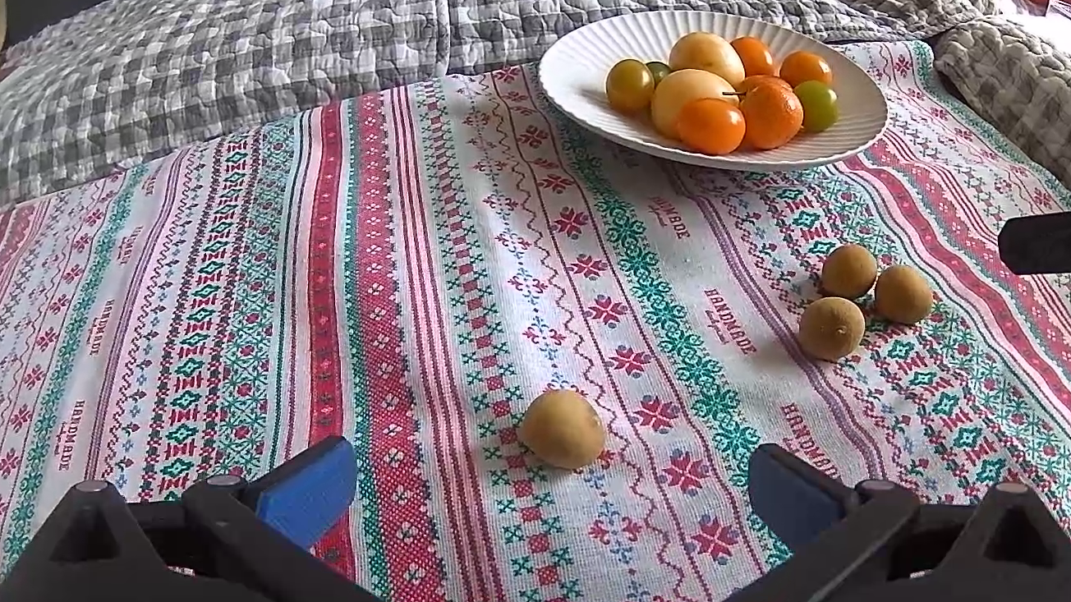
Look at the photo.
Do you know how wide the lone brown fruit is (cm)? Digits only.
Answer:
2.8
